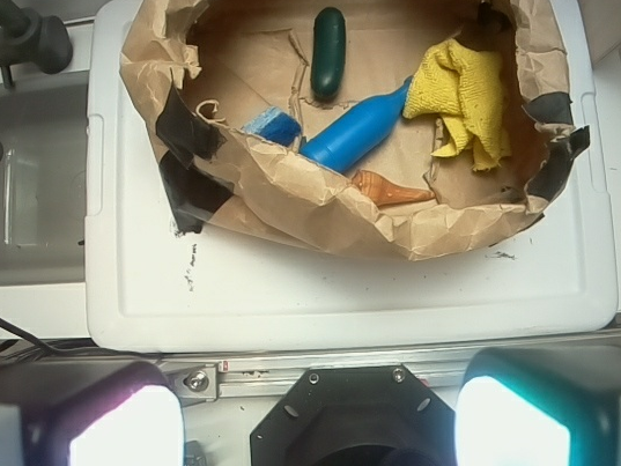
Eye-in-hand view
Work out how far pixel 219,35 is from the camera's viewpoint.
Pixel 219,35 sits about 30.3 cm away.
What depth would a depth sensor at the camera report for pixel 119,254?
Somewhere near 29.0 cm.
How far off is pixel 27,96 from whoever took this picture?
Close to 33.9 cm.
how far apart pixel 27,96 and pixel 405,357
About 40.5 cm apart.
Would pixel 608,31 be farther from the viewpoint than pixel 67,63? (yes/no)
no
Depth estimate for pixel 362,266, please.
Close to 28.3 cm.
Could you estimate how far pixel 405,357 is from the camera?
It's 27.7 cm away.
